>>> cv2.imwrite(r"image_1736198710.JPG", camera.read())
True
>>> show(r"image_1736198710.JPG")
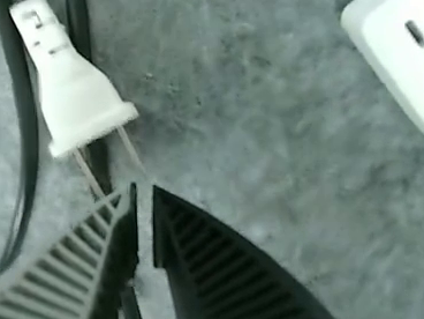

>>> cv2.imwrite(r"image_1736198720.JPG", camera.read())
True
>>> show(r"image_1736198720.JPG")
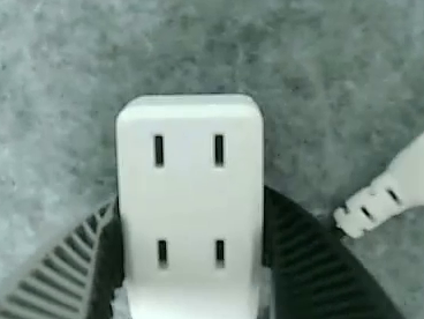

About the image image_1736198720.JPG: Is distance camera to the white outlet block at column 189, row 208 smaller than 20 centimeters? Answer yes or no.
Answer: yes
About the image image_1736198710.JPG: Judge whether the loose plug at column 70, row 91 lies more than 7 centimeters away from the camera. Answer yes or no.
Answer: yes
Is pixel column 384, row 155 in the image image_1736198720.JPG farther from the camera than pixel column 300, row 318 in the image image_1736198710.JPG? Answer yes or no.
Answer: yes
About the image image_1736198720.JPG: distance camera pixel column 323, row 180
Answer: 11.8 centimeters
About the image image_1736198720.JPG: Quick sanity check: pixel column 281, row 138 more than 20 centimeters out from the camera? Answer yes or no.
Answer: no
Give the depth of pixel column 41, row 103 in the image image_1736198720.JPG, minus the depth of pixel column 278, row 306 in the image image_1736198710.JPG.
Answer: 2.1 centimeters
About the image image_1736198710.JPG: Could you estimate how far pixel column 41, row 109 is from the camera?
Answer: 11.3 centimeters
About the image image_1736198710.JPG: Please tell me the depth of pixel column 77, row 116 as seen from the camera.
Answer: 11.1 centimeters
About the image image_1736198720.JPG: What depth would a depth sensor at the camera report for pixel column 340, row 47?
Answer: 11.0 centimeters
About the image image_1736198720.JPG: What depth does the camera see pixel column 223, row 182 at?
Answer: 10.3 centimeters
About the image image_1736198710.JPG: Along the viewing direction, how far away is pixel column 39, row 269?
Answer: 9.0 centimeters
